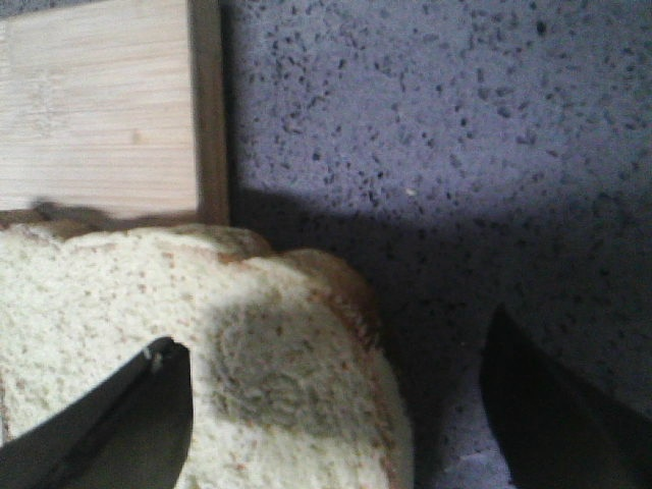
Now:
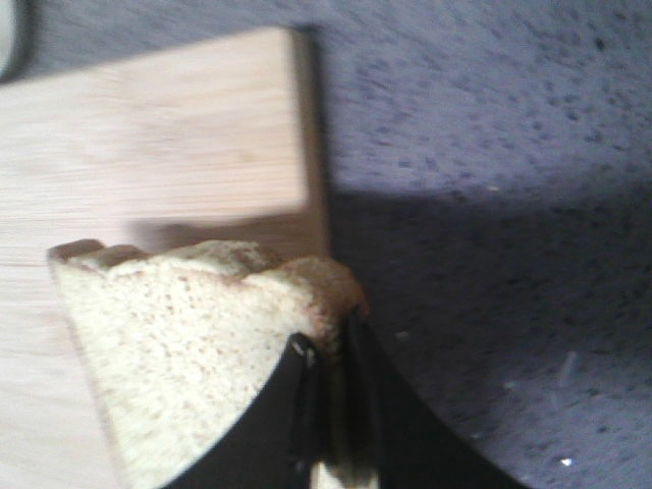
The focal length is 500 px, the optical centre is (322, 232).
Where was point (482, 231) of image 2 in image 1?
[397, 242]
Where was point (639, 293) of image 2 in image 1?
[566, 328]
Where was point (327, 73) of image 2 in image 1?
[237, 45]
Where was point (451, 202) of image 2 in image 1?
[365, 205]
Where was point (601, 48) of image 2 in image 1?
[542, 32]
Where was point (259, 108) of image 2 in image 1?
[150, 79]
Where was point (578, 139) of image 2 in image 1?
[508, 139]
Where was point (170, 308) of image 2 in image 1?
moved
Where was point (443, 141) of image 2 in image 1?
[360, 133]
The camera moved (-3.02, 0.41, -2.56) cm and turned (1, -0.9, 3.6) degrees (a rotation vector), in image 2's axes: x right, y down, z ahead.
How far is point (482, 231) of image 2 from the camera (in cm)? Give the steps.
Match in image 1: (397, 242)
Lens distortion: small
With the camera's turn undone = (397, 242) rotated by (-1, 0.9, -3.6) degrees = (406, 246)
Parallax in x = 406 - 482 = -76 px
Pixels from centre = 406 - 322 = 84 px
Depth = (focal length · move right - pixels from centre · move ahead) / parallax = (500 · (-3.02) - 84 · (-2.56)) / (-76) = (-1510 - (-215.04)) / (-76) = -1294.96 / (-76) = 17.0 cm
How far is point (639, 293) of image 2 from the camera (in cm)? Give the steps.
Match in image 1: (566, 328)
Lens distortion: small
With the camera's turn undone = (566, 328) rotated by (-1, 0.9, -3.6) degrees = (583, 322)
Parallax in x = 583 - 639 = -56 px
Pixels from centre = 583 - 322 = 261 px
Depth = (focal length · move right - pixels from centre · move ahead) / parallax = (500 · (-3.02) - 261 · (-2.56)) / (-56) = (-1510 - (-668.16)) / (-56) = -841.84 / (-56) = 15.0 cm
